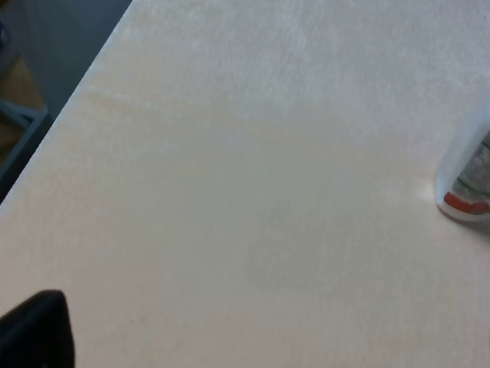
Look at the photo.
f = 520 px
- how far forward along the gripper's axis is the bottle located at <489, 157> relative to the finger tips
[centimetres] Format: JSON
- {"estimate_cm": 24.2}
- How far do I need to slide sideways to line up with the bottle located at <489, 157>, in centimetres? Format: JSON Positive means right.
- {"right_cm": 15.6}
